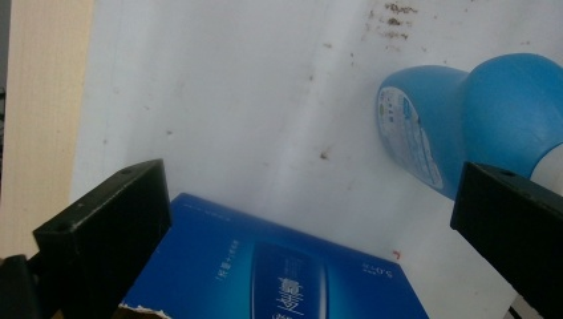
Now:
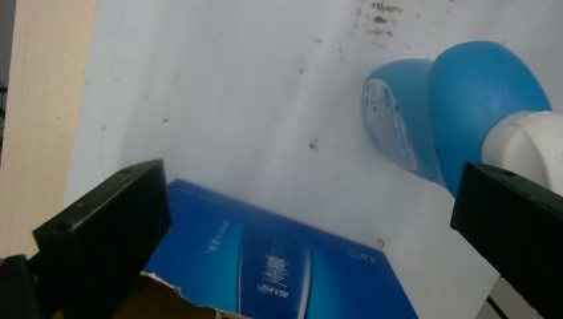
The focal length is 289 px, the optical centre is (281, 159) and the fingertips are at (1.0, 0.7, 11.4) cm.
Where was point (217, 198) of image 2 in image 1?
[225, 213]
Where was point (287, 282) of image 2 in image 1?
[303, 309]
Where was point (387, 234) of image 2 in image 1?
[403, 247]
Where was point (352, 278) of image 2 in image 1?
[370, 298]
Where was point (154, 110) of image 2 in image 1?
[157, 123]
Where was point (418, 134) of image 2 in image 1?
[446, 153]
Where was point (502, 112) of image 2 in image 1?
[553, 140]
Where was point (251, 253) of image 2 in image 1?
[264, 276]
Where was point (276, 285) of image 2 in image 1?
[292, 313]
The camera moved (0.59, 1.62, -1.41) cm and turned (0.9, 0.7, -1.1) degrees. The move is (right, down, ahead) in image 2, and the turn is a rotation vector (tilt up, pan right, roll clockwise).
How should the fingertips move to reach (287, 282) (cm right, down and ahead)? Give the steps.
In image 1: (303, 309)
Lens distortion: small
Corrected for the turn = (303, 309) rotated by (-0.9, -0.7, 1.1) degrees = (297, 315)
Parallax in y = 315 - 282 = 33 px
Pixels from centre = 315 - 159 = 156 px
Depth = (focal length × move down - pixels from centre × move ahead) / parallax = (289 × 1.62 - 156 × (-1.41)) / 33 = (468.18 - (-219.96)) / 33 = 688.14 / 33 = 20.9 cm
Right of the camera = (x - centre x) × depth / focal length = (287 - 281) × 20.9 / 289 = 0.4 cm
Down from the camera = (y - centre y) × depth / focal length = (282 - 159) × 20.9 / 289 = 8.9 cm
Offset = (right, down, depth) - fingertips = (0.4, 8.9, 20.9) - (1.0, 0.7, 11.4) = (-0.6, 8.2, 9.5) cm
Between the fingers? no
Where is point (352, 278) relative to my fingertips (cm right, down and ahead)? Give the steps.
In image 1: (370, 298)
Lens distortion: small
Corrected for the turn = (370, 298) rotated by (-0.9, -0.7, 1.1) degrees = (364, 305)
Parallax in y = 305 - 278 = 27 px
Pixels from centre = 305 - 159 = 146 px
Depth = (focal length × move down - pixels from centre × move ahead) / parallax = (289 × 1.62 - 146 × (-1.41)) / 27 = (468.18 - (-205.86)) / 27 = 674.04 / 27 = 25.0 cm
Right of the camera = (x - centre x) × depth / focal length = (352 - 281) × 25.0 / 289 = 6.1 cm
Down from the camera = (y - centre y) × depth / focal length = (278 - 159) × 25.0 / 289 = 10.3 cm
Offset = (right, down, depth) - fingertips = (6.1, 10.3, 25.0) - (1.0, 0.7, 11.4) = (5.1, 9.6, 13.6) cm
Between the fingers? no
